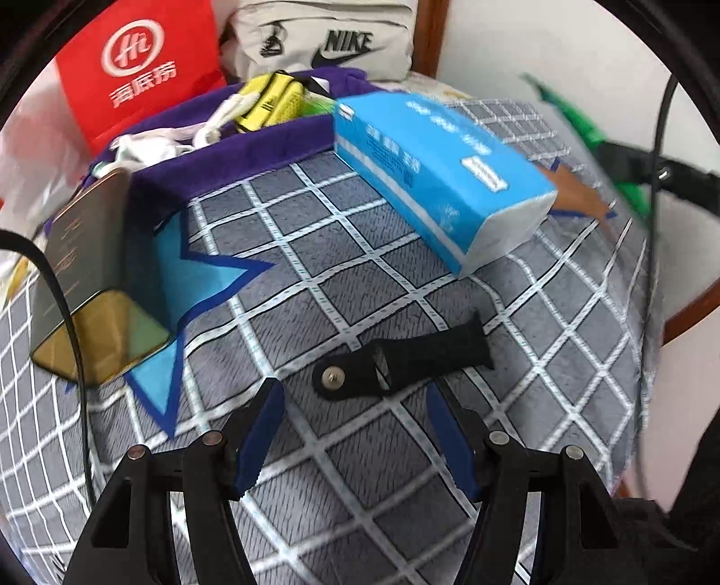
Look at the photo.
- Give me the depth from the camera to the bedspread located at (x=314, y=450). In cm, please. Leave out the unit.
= 10.9
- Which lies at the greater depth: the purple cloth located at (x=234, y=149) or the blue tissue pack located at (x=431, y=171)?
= purple cloth
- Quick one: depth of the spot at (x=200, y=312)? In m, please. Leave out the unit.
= 0.141
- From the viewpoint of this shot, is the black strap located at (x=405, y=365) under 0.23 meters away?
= yes
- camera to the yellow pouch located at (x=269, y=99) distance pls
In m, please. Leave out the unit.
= 0.204
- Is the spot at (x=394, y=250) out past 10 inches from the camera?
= no
